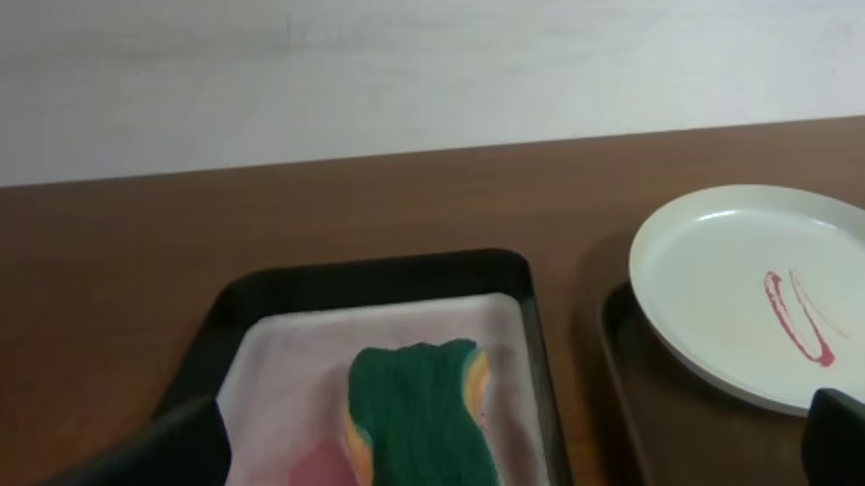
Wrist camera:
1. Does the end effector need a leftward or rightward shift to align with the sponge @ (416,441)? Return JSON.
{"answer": "left"}
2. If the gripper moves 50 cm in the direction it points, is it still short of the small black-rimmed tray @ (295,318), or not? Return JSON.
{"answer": false}
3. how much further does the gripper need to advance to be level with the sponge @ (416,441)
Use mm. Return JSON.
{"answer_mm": 117}
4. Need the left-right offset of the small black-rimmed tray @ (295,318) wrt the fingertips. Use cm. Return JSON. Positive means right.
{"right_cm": -14.4}
